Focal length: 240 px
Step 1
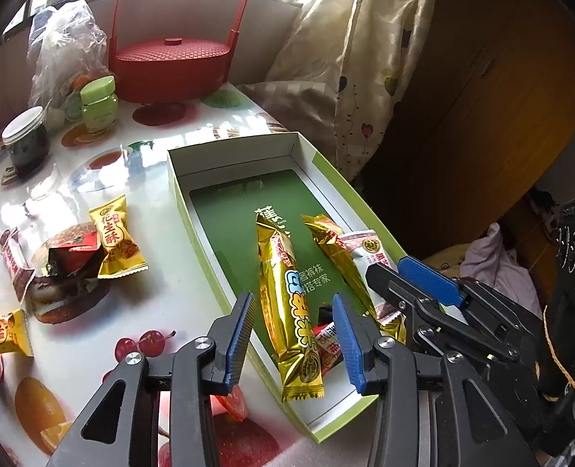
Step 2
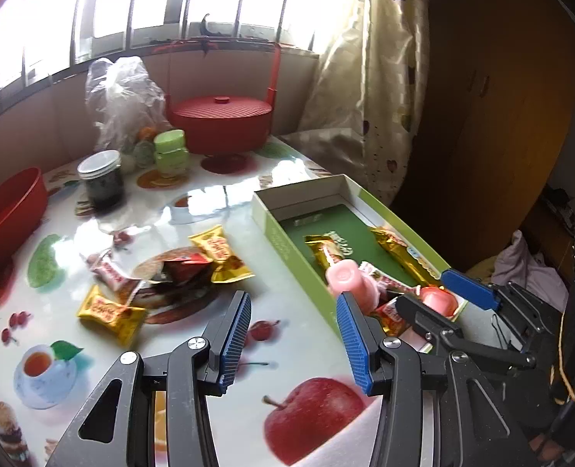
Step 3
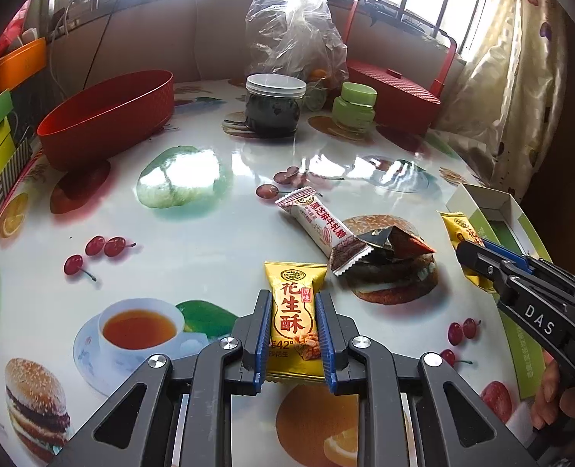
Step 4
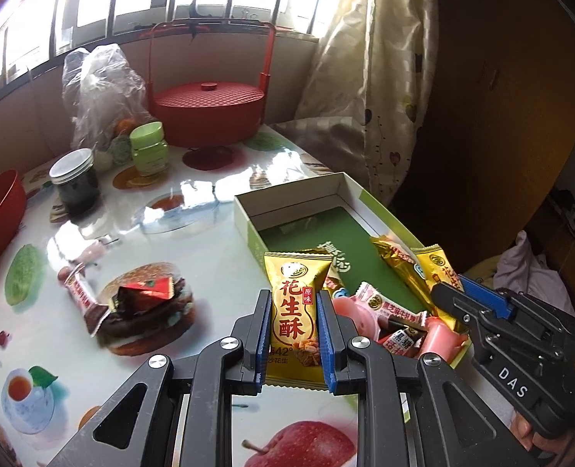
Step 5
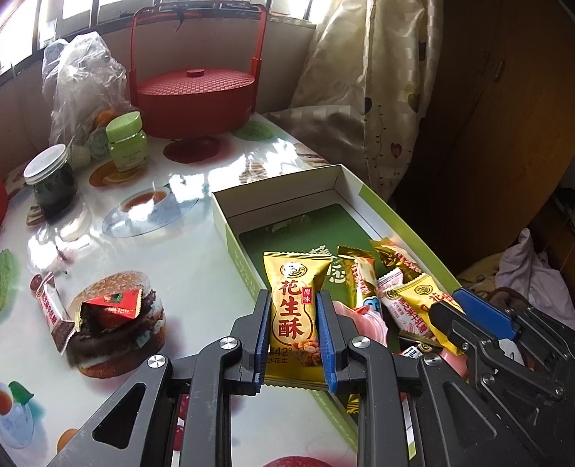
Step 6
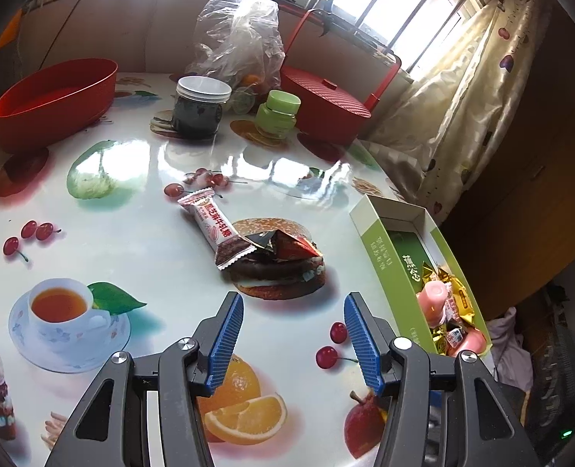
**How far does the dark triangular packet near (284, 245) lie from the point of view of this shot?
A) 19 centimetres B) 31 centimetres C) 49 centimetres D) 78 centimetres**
A) 19 centimetres

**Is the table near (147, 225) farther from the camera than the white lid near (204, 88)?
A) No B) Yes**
A) No

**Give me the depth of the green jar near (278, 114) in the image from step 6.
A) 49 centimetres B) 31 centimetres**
B) 31 centimetres

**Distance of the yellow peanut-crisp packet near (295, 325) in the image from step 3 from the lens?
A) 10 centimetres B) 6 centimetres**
A) 10 centimetres

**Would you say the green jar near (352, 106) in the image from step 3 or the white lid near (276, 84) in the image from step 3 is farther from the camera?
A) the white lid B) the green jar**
B) the green jar

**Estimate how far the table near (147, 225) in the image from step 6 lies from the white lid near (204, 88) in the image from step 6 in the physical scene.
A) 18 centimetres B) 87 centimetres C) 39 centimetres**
A) 18 centimetres

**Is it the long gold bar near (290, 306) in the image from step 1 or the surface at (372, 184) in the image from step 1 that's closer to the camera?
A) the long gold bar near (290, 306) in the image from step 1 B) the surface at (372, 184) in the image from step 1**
A) the long gold bar near (290, 306) in the image from step 1

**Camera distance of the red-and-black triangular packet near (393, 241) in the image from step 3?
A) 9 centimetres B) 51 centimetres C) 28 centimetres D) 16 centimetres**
D) 16 centimetres

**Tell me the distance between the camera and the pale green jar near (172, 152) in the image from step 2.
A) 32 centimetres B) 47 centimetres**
A) 32 centimetres

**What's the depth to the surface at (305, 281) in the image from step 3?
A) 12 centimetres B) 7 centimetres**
A) 12 centimetres

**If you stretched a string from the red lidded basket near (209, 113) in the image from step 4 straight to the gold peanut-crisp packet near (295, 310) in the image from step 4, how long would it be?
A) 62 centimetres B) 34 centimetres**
B) 34 centimetres

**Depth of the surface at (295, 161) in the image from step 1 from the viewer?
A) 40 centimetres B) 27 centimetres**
B) 27 centimetres

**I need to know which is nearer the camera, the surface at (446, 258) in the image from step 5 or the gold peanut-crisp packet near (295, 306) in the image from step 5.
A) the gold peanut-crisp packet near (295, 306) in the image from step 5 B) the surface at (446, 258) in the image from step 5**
A) the gold peanut-crisp packet near (295, 306) in the image from step 5

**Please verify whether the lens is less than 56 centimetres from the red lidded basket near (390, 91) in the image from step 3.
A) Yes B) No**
A) Yes

